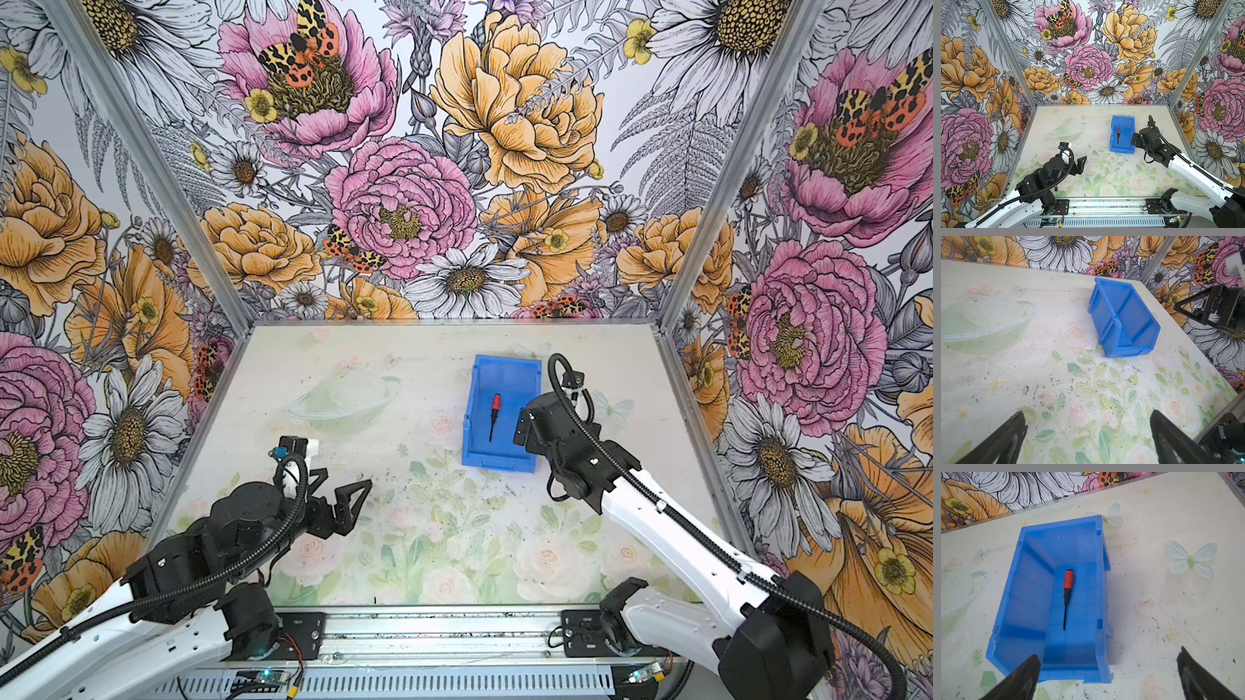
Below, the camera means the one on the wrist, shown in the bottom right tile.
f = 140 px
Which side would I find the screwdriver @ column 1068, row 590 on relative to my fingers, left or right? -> Left
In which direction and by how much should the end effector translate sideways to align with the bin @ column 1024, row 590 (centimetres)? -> 13.9 centimetres left
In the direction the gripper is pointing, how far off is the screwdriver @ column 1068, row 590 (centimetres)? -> Around 19.9 centimetres
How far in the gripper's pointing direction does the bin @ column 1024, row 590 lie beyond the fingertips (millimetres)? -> Around 143 millimetres
